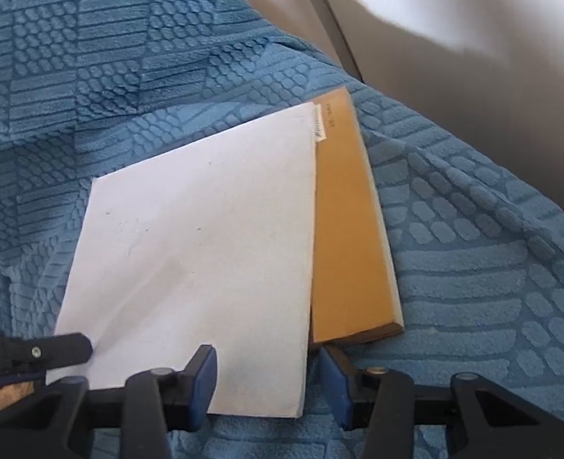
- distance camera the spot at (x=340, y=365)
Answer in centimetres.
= 10.7
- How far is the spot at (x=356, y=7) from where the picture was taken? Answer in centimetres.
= 36.8
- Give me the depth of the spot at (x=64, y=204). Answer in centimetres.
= 35.0
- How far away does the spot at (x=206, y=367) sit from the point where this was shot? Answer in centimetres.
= 11.1
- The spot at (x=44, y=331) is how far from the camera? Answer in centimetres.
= 29.6
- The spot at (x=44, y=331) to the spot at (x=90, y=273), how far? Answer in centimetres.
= 9.8
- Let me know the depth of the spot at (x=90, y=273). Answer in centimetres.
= 25.6
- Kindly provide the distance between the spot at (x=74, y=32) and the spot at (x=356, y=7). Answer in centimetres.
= 27.0
